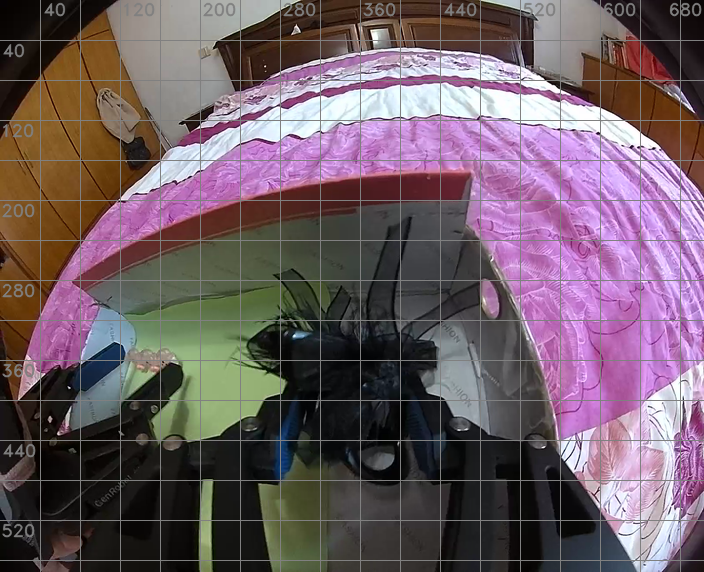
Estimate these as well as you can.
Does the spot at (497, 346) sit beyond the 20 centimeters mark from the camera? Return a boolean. false
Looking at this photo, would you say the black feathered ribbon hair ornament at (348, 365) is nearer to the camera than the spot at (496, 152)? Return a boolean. true
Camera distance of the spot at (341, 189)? 8.6 centimeters
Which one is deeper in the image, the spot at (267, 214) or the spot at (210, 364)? the spot at (210, 364)
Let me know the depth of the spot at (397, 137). 27.8 centimeters
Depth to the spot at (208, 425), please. 13.3 centimeters
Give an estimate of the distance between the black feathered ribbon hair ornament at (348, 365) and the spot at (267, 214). 6.6 centimeters
